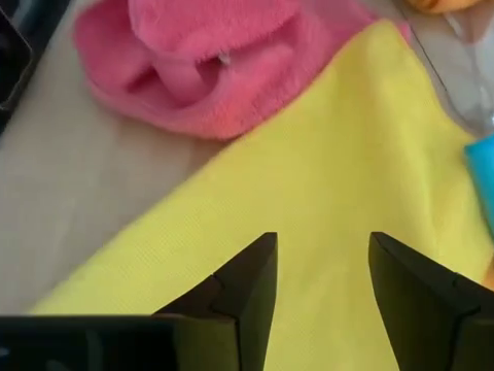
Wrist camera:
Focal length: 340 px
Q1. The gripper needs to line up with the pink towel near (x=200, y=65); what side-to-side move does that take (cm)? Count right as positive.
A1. -7.0

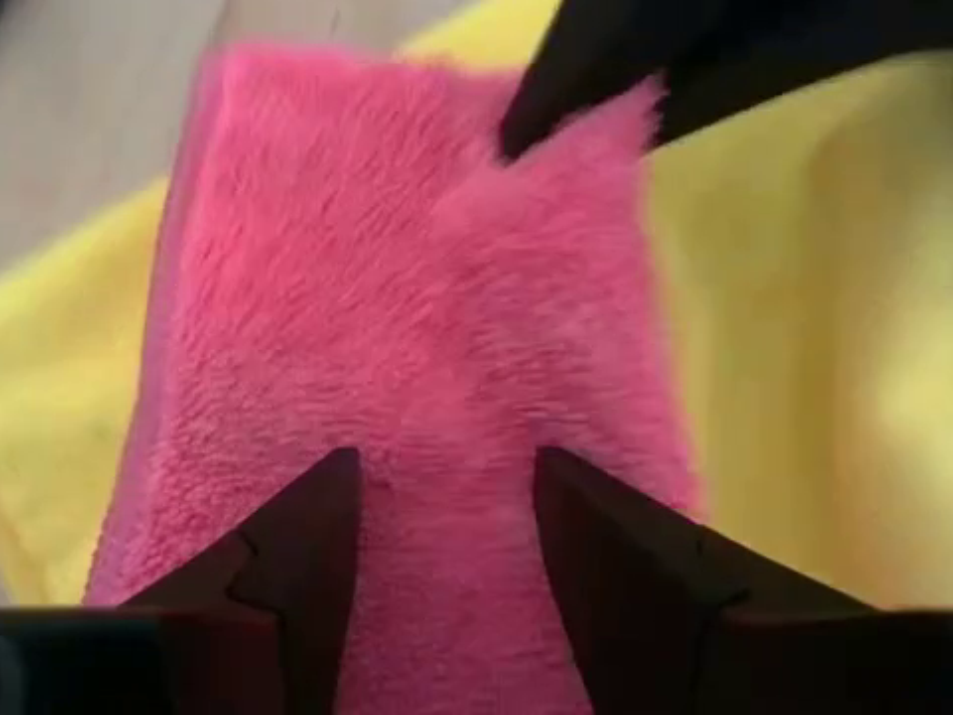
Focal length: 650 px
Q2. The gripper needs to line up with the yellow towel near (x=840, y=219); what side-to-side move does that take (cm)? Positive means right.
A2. +8.9

